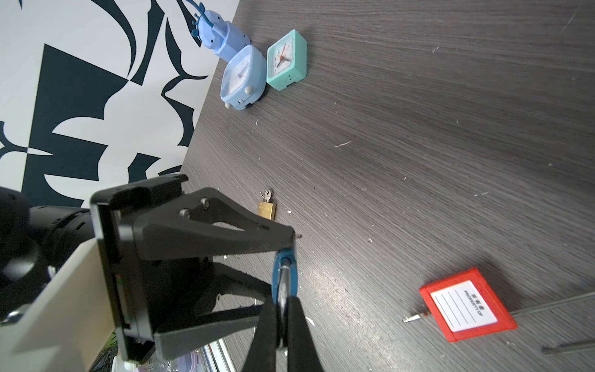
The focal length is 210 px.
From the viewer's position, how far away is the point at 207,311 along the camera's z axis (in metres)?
0.140

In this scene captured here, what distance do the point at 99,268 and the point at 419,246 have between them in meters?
0.246

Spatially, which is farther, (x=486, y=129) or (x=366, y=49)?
(x=366, y=49)

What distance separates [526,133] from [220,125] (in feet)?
1.537

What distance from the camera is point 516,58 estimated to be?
189 millimetres

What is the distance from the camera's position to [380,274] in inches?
9.02

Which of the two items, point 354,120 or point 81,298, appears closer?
point 81,298

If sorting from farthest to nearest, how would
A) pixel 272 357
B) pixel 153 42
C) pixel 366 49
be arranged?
1. pixel 153 42
2. pixel 366 49
3. pixel 272 357

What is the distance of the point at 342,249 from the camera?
0.258 meters

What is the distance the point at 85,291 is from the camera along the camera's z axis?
0.093 meters

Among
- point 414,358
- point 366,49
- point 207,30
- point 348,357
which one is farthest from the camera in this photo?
point 207,30

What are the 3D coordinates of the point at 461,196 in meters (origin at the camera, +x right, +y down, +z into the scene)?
(0.143, 0.009, 0.197)

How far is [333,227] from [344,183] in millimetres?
53

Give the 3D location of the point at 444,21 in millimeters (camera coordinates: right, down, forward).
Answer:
(145, -153, 224)

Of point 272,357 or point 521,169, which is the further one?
point 521,169

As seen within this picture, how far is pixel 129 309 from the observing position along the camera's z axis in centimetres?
11.1

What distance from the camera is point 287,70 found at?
0.317 m

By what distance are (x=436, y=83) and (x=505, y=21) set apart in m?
0.060

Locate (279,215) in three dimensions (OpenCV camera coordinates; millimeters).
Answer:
(-29, 43, 327)

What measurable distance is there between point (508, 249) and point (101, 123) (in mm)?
731

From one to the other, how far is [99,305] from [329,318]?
22.7 centimetres

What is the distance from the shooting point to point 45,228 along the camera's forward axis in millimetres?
131

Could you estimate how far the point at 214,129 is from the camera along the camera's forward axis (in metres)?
0.489
